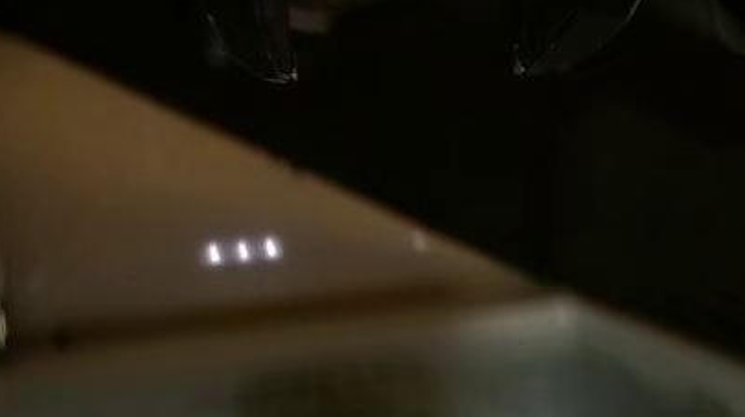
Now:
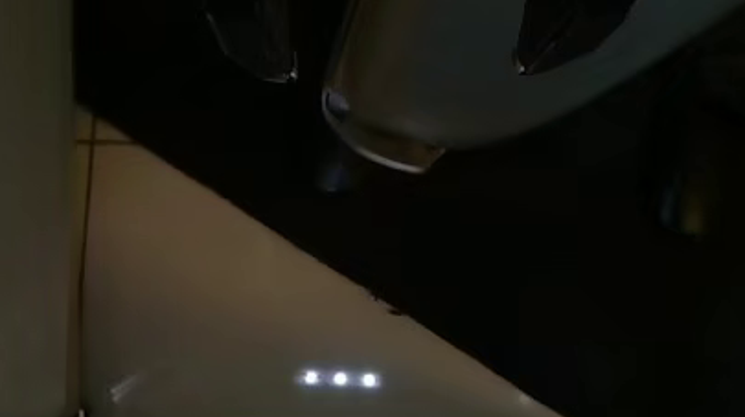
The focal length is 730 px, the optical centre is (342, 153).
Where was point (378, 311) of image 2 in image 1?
[280, 173]
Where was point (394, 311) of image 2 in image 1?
[296, 172]
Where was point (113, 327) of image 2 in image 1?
[15, 223]
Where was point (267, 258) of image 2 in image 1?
[165, 135]
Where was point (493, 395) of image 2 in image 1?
[396, 237]
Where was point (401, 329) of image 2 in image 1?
[305, 188]
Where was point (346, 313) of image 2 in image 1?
[250, 179]
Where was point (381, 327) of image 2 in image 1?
[285, 189]
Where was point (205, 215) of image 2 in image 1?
[94, 100]
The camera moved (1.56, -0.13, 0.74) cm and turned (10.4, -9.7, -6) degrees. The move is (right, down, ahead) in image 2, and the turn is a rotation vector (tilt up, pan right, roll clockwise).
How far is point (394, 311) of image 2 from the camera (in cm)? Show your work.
In image 1: (296, 172)
Lens distortion: small
Without the rotation = (296, 172) rotated by (-10.4, 9.7, 6) degrees = (412, 309)
Disparity in x = 412 - 394 = 18 px
Pixels from centre = 412 - 342 = 70 px
Depth = (focal length * move right - pixels from centre * move ahead) / disparity = (730 * 1.56 - 70 * 0.74) / 18 = (1138.8 - 51.8) / 18 = 1087 / 18 = 60.4 cm
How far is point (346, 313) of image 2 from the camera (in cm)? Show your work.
In image 1: (250, 179)
Lens distortion: small
Without the rotation = (250, 179) rotated by (-10.4, 9.7, 6) degrees = (364, 310)
Disparity in x = 364 - 346 = 18 px
Pixels from centre = 364 - 342 = 22 px
Depth = (focal length * move right - pixels from centre * move ahead) / disparity = (730 * 1.56 - 22 * 0.74) / 18 = (1138.8 - 16.28) / 18 = 1122.52 / 18 = 62.4 cm
